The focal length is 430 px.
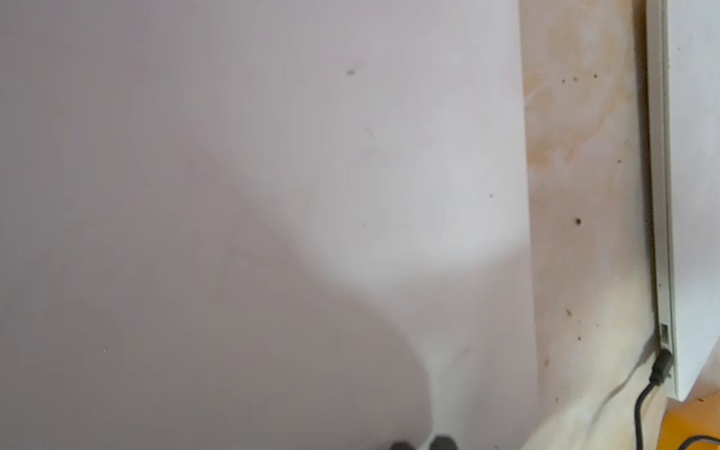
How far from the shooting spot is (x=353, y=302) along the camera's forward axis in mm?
78

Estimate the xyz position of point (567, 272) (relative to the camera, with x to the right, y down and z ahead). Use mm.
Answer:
(74, 16, 144)

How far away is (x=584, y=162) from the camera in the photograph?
13.9cm

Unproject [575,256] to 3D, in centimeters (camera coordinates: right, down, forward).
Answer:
(7.8, 1.1, 14.5)

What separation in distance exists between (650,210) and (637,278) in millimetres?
30

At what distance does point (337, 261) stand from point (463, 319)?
0.038 meters

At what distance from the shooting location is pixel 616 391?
18.3cm

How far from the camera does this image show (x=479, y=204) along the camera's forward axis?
9.6cm

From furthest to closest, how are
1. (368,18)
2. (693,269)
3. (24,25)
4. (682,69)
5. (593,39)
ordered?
(693,269) → (682,69) → (593,39) → (368,18) → (24,25)

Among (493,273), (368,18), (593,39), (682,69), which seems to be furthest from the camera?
(682,69)

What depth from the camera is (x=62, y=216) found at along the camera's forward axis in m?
0.054

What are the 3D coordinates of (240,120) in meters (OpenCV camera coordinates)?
(-0.016, -0.014, 0.064)

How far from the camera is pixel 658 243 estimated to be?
0.183 meters

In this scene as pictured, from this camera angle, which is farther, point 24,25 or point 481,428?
point 481,428

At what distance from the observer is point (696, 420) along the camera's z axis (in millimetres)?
234

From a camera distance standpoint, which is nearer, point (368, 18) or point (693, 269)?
point (368, 18)

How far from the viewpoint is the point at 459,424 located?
10.3cm

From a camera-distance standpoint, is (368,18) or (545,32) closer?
(368,18)

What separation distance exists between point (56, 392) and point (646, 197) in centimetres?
20.2

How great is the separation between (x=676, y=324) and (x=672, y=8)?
0.139m

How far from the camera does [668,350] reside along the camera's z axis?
0.205 metres

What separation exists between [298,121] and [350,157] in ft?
0.036

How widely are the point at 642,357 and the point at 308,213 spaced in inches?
7.99
